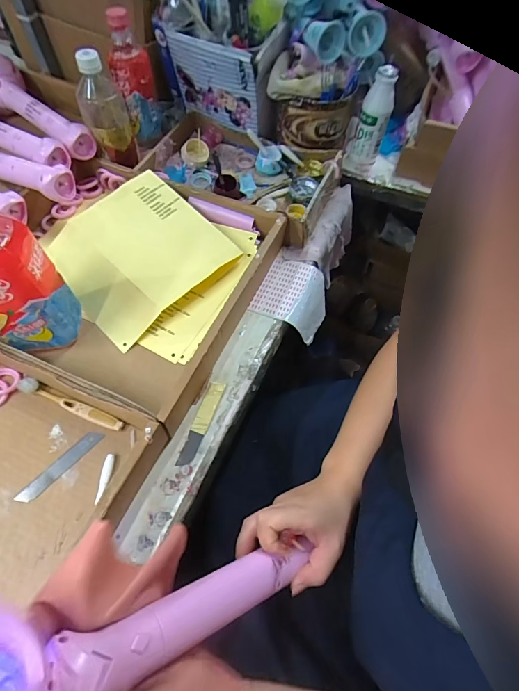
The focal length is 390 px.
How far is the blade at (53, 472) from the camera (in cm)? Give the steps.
Opposite edges: (19, 502), (99, 433)
Real size ≈ 11.5 cm
Size in the image = sqrt((99 - 19)^2 + (502 - 433)^2) = 106 px
Distance = focal length * real size / size in the image = 390 * 11.5 / 106 = 42.3 cm
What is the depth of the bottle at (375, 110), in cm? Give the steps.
Opposite edges: (392, 65), (356, 167)
Real size ≈ 18.7 cm
Size in the image = sqrt((392 - 356)^2 + (167 - 65)^2) = 108 px
Distance = focal length * real size / size in the image = 390 * 18.7 / 108 = 67.5 cm
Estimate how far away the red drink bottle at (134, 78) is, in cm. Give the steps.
Opposite edges: (109, 7), (155, 143)
Real size ≈ 22.6 cm
Size in the image = sqrt((155 - 109)^2 + (143 - 7)^2) = 144 px
Distance = focal length * real size / size in the image = 390 * 22.6 / 144 = 61.2 cm
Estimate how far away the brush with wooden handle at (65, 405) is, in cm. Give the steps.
Opposite edges: (19, 381), (123, 428)
Real size ≈ 13.3 cm
Size in the image = sqrt((123 - 19)^2 + (428 - 381)^2) = 114 px
Distance = focal length * real size / size in the image = 390 * 13.3 / 114 = 45.5 cm
